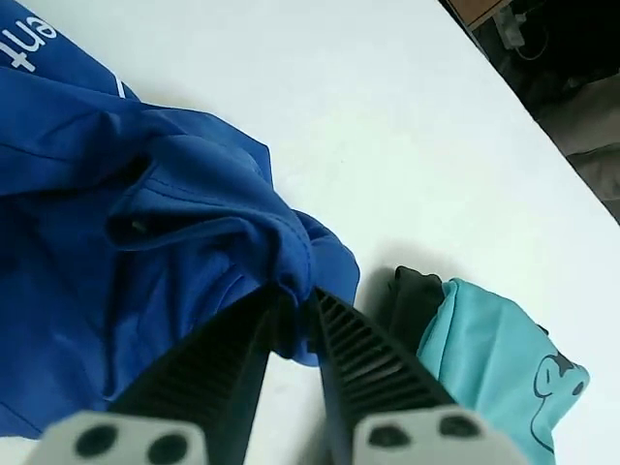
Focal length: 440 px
The camera's distance to the teal shirt at (489, 363) is greater than its distance to pixel (330, 325) by 14 cm.
The direct distance between pixel (59, 198) and the teal shirt at (489, 363) works out to 24 cm.
The depth at pixel (576, 217) is 40 cm.
Looking through the camera, pixel (67, 361) is about 17 cm away.
Looking through the camera, pixel (485, 236) is about 35 cm away.
